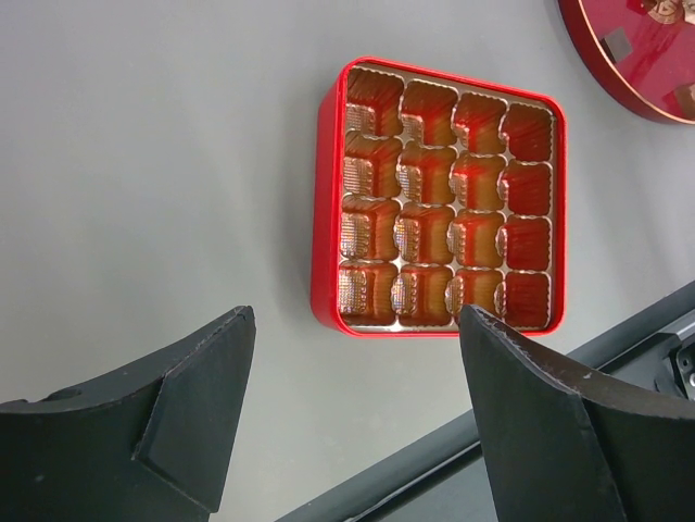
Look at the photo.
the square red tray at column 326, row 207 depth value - 0.283 m
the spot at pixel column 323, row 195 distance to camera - 0.295 m
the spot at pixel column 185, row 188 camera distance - 0.288 m
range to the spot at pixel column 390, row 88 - 0.299 m
